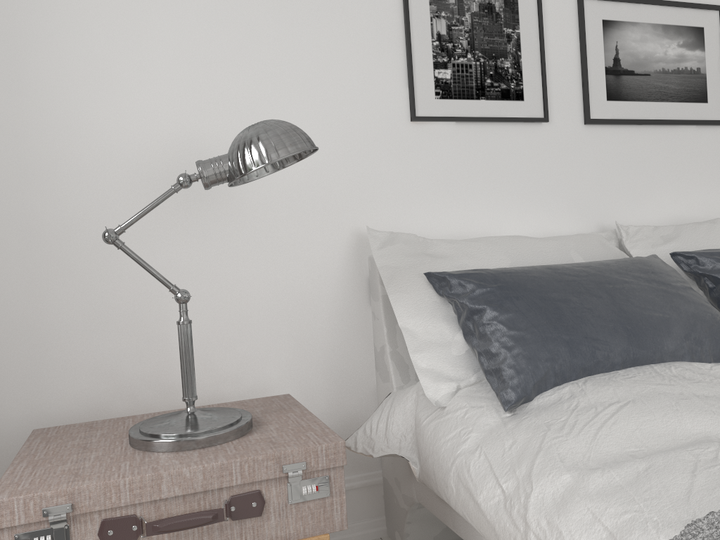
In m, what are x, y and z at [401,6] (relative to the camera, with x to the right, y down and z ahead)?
(0.14, -0.88, 2.09)

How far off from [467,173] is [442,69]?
0.36 m

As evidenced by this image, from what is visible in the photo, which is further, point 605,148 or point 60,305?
point 605,148

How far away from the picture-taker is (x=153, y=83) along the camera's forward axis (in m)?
1.83

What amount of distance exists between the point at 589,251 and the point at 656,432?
2.90 feet

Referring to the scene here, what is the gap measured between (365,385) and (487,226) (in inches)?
27.6

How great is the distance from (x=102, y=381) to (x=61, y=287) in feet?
0.95

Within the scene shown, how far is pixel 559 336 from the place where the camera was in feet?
4.96

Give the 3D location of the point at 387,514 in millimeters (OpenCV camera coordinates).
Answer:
(90, 795, 2030)

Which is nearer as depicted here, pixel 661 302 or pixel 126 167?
pixel 661 302

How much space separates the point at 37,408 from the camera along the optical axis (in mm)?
1728

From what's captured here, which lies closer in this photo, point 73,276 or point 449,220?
point 73,276

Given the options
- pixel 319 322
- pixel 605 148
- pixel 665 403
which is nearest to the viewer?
pixel 665 403

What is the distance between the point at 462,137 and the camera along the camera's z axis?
217 centimetres

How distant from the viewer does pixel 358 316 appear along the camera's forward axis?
6.70 feet

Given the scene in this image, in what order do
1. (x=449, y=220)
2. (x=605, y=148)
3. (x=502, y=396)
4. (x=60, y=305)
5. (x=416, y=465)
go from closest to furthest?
1. (x=502, y=396)
2. (x=416, y=465)
3. (x=60, y=305)
4. (x=449, y=220)
5. (x=605, y=148)

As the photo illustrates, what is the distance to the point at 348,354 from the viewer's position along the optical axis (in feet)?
6.65

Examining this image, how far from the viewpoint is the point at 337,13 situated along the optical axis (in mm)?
2015

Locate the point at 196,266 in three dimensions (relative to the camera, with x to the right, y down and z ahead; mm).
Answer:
(-490, -12, 1870)

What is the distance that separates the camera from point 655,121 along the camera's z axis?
7.98 feet

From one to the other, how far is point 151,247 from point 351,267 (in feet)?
2.03

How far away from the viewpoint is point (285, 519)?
1236 millimetres

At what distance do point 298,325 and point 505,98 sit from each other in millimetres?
1087
